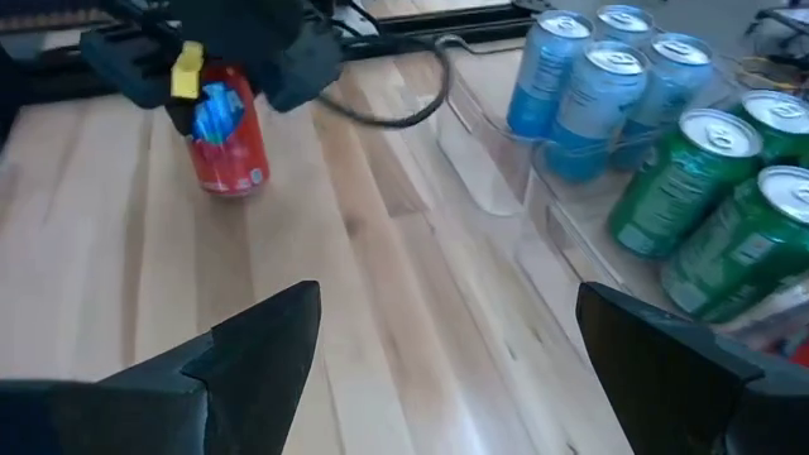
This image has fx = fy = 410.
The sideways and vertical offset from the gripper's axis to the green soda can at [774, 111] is 26.8 centimetres to the right and 3.2 centimetres up.
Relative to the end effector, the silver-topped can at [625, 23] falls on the right.
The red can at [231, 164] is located 30.9 centimetres from the end effector's fingertips.
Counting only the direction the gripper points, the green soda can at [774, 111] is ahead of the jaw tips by 23.0 centimetres.
